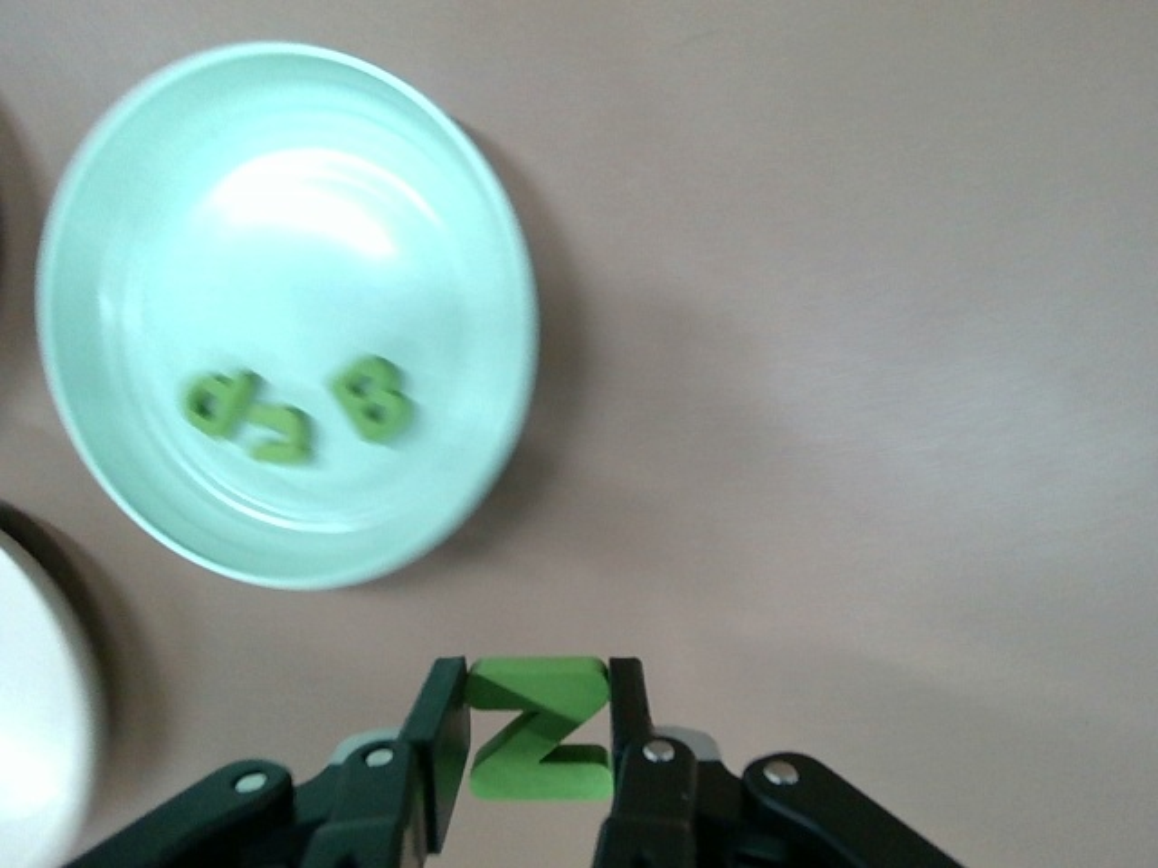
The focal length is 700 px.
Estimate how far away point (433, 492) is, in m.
0.267
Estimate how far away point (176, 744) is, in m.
0.317
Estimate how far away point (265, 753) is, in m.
0.310
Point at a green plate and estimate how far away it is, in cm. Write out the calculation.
Position in the image: (275, 216)
Endpoints: (287, 46), (287, 586)
Size in pixels = 586 − 46 = 540 px
True size ≈ 19.5 cm
Distance = focal length × true size ÷ size in pixels = 700 × 19.5 ÷ 540 = 25.3 cm
